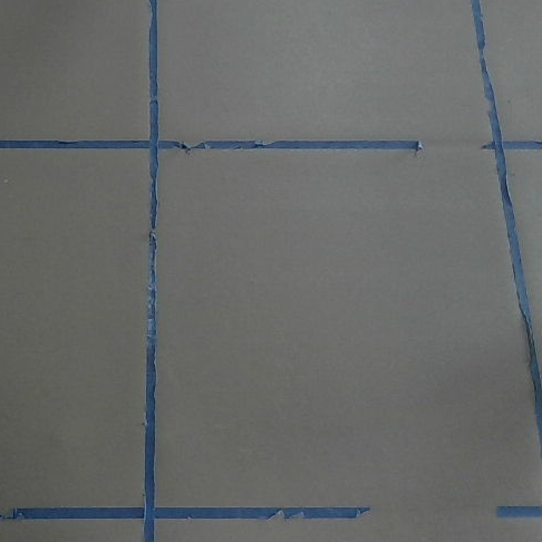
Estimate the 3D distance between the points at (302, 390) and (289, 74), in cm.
37.9
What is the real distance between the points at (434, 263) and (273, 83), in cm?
28.2
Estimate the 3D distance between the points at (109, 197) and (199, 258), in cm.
12.3
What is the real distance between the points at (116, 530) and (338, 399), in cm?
25.7
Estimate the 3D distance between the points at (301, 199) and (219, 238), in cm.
10.7
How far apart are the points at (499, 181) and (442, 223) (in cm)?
9.1
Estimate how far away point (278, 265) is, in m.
0.848
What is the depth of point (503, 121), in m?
0.907
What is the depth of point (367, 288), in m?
0.838
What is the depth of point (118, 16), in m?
0.962
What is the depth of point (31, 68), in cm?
93.2
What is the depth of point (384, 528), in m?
0.756
